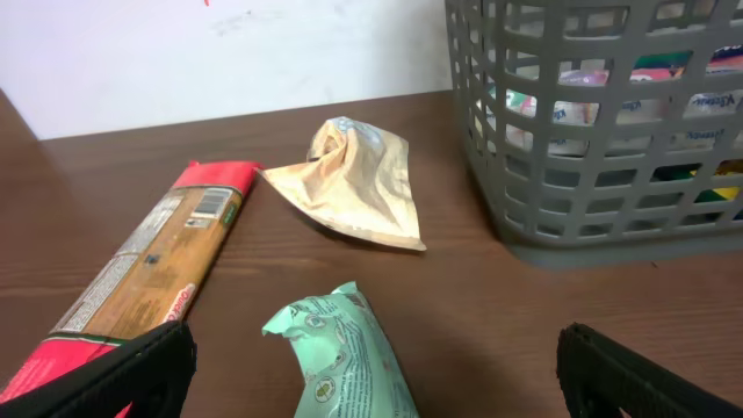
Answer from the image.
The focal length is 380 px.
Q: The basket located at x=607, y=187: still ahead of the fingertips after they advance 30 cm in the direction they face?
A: no
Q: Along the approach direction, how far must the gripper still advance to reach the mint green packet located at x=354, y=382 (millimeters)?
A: Something like 67 mm.
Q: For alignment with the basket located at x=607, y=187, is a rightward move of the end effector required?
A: yes
